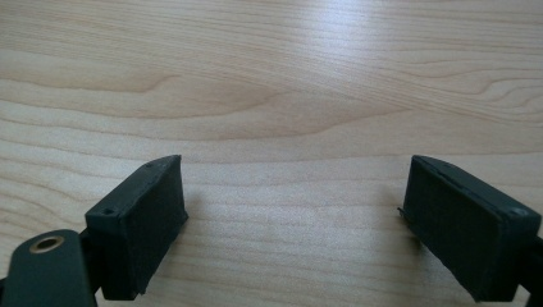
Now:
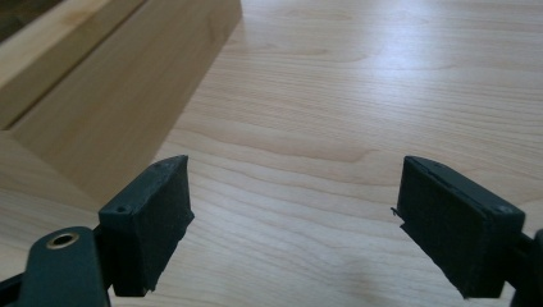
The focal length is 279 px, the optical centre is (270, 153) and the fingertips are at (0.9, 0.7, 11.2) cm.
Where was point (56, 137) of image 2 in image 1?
out of view
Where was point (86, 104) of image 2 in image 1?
out of view
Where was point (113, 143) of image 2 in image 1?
out of view
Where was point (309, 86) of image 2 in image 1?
[118, 3]
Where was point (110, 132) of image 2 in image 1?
out of view
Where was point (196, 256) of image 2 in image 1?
out of view
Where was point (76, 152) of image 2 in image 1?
out of view
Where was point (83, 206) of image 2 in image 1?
out of view
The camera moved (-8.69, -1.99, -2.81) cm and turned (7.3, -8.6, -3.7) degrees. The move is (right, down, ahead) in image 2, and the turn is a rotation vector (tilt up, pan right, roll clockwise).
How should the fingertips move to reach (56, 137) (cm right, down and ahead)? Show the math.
Same point in image 1: out of view, so can't triangulate
Depth by eye: about 12.1 cm
Right of the camera = (x - centre x) * depth / focal length = (56 - 270) * 12.1 / 279 = -9.3 cm
Down from the camera = (y - centre y) * depth / focal length = (137 - 153) * 12.1 / 279 = -0.7 cm
From the fingertips = (right, down, depth) - fingertips = (-9.3, -0.7, 12.1) - (0.9, 0.7, 11.2) = (-10.2, -1.4, 0.9) cm
Is that point where the fingertips would close? no
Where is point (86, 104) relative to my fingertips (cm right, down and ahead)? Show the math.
Same point in image 1: out of view, so can't triangulate
Depth by eye: about 13.2 cm
Right of the camera = (x - centre x) * depth / focal length = (86 - 270) * 13.2 / 279 = -8.7 cm
Down from the camera = (y - centre y) * depth / focal length = (104 - 153) * 13.2 / 279 = -2.3 cm
From the fingertips = (right, down, depth) - fingertips = (-8.7, -2.3, 13.2) - (0.9, 0.7, 11.2) = (-9.6, -3.0, 2.0) cm
Is that point where the fingertips would close? no
